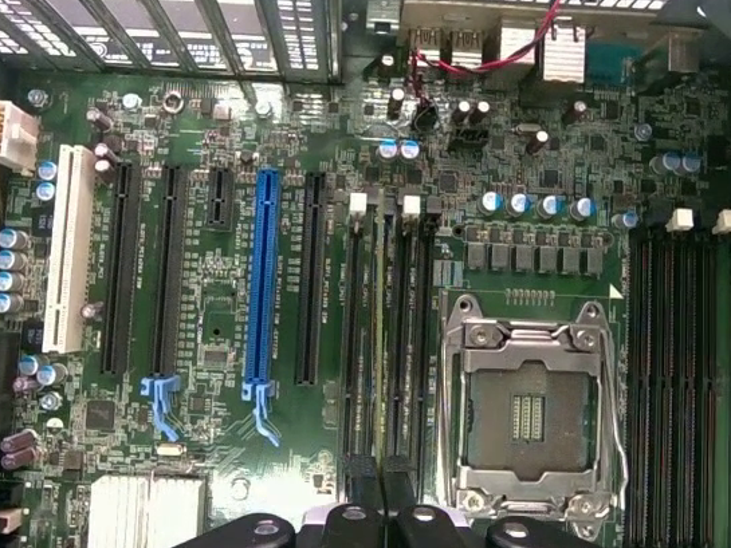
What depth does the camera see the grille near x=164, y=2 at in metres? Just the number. 0.178
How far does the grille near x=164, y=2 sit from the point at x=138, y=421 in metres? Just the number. 0.164
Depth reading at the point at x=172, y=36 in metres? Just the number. 0.201
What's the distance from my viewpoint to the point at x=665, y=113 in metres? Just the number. 0.242
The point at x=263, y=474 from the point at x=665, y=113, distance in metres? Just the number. 0.240
